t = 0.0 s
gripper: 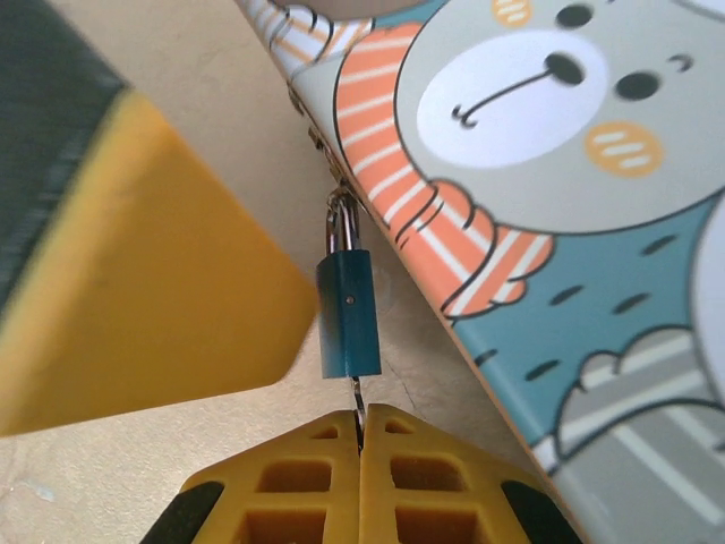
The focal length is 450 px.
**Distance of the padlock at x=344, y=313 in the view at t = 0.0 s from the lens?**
~8.5 cm

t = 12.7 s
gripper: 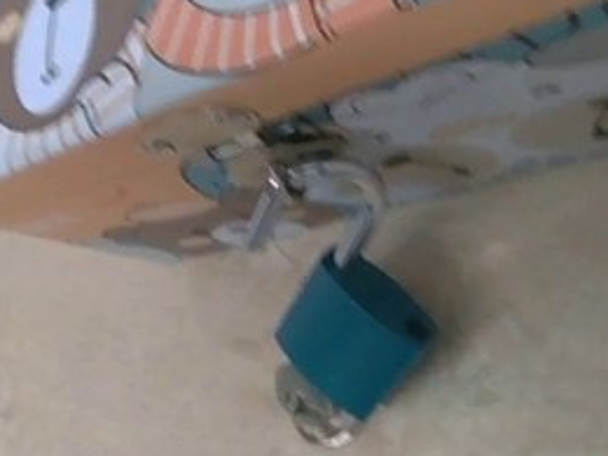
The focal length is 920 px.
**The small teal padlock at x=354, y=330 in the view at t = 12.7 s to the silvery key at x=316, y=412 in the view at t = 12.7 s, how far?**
~2.7 cm

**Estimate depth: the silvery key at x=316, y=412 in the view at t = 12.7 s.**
~18.6 cm

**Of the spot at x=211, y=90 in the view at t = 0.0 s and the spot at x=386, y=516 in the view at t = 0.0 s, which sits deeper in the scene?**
the spot at x=211, y=90 in the view at t = 0.0 s

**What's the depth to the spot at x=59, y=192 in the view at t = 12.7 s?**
~16.2 cm

